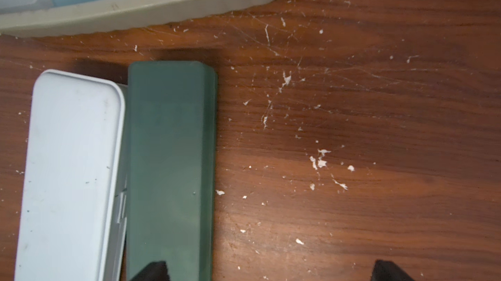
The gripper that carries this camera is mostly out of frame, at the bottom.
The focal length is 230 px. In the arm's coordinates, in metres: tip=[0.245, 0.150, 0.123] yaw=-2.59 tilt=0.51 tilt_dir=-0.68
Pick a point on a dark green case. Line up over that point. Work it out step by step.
Dark green case: at (169, 168)
Going straight down, the gripper lands at: (282, 208)
Error right in the image ≈ -0.091 m
Error up in the image ≈ 0.032 m
Image right, in the arm's axes = (cos(yaw), sin(yaw)) = (cos(-2.59), sin(-2.59)) = (-0.852, -0.524)
Image up, in the arm's axes = (-sin(yaw), cos(yaw)) = (0.524, -0.852)
Move = error right × image right + error up × image up = -0.091 × (-0.852, -0.524) + 0.032 × (0.524, -0.852) = (0.094, 0.020) m
Goal = tip + move = (0.245, 0.150) + (0.094, 0.020) = (0.339, 0.170) m
Distance to move = √(0.094² + 0.020²) = 0.096 m
Lined up already (within 0.02 m)? 0.096 ≥ 0.02, so no
